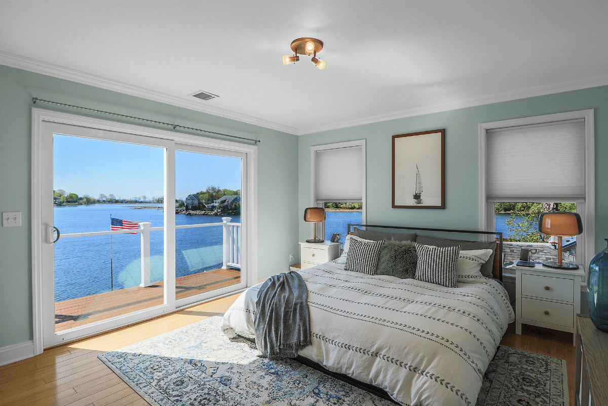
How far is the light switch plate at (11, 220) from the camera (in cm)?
271.1
